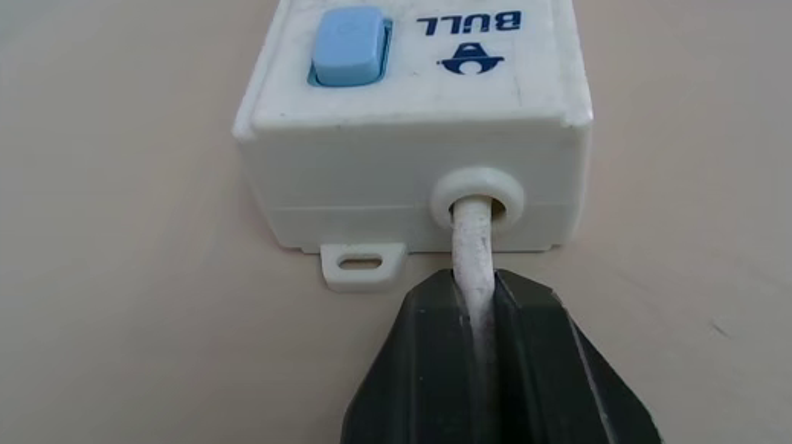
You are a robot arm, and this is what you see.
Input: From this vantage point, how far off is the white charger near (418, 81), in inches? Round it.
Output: around 4in
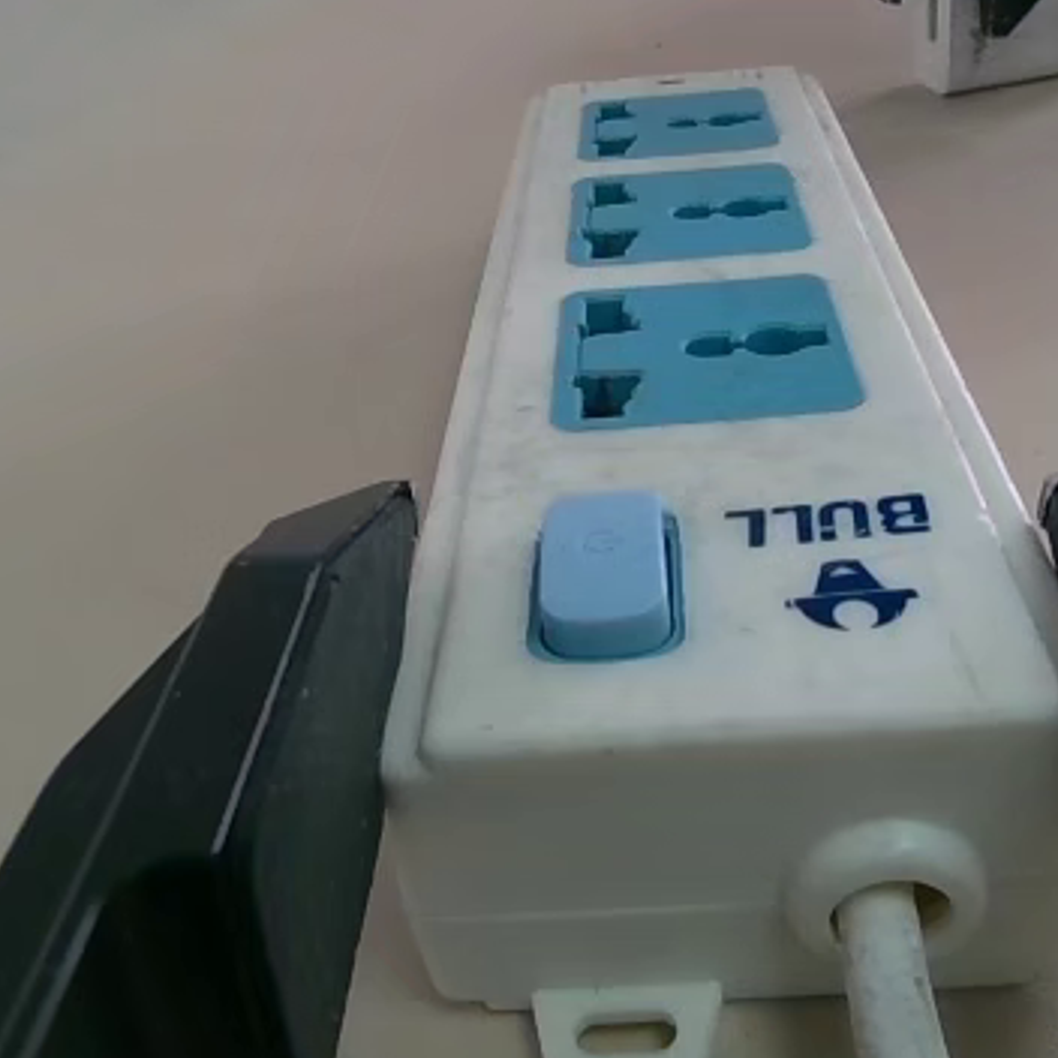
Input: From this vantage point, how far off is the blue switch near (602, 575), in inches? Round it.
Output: around 4in
